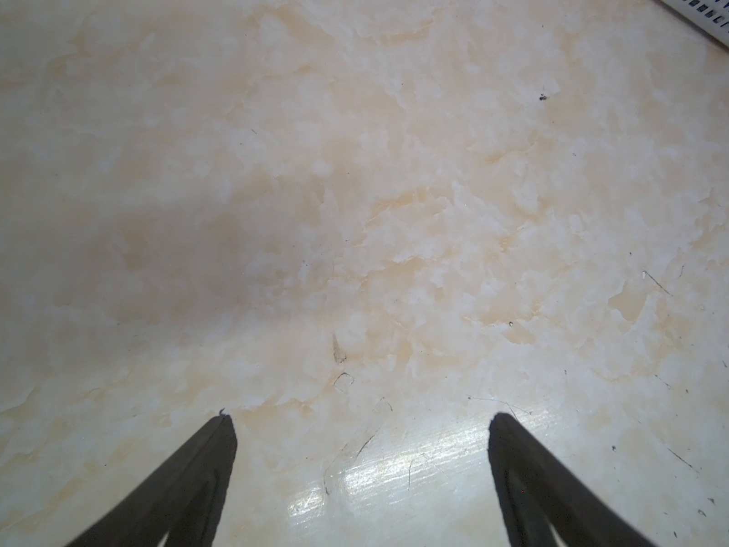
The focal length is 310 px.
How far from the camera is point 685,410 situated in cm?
27.3

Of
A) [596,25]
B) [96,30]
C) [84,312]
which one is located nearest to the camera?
[84,312]

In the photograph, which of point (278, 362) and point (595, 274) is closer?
point (278, 362)

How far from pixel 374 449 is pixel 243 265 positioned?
0.519ft

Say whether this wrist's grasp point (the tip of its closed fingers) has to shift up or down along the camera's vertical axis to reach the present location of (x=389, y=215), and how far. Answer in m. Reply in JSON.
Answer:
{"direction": "up", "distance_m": 0.093}

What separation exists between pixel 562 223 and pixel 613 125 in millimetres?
120

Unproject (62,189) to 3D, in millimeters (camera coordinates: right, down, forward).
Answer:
(-217, -56, 212)

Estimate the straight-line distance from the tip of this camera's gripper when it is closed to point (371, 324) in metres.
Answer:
0.14

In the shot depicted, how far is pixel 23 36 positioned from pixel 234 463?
33.7 centimetres

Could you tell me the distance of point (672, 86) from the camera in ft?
1.07

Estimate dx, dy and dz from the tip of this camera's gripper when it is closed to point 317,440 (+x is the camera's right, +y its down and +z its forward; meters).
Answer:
(-0.030, 0.062, 0.124)

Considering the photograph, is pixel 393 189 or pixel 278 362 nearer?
pixel 278 362

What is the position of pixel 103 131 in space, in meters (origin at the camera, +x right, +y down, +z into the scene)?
(-0.197, -0.101, 0.222)

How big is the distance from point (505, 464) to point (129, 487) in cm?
23.2

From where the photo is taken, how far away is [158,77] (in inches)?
9.24

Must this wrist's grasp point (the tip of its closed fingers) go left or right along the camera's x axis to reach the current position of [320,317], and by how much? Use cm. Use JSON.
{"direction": "left", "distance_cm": 3.0}

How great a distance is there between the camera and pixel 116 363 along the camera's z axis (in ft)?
0.67

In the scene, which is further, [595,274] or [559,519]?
[595,274]

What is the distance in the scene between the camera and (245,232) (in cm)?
23.0

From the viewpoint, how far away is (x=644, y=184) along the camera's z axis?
300mm

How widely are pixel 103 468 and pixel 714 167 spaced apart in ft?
1.91

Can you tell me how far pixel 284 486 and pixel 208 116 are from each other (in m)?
0.26

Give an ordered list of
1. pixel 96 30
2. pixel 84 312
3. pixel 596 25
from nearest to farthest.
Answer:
pixel 84 312 < pixel 96 30 < pixel 596 25

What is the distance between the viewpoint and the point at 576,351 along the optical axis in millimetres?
263

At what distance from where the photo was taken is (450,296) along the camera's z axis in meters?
0.25

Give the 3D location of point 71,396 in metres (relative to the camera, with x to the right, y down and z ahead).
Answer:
(-0.191, 0.075, 0.197)

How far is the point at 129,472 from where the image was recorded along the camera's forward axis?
197 millimetres
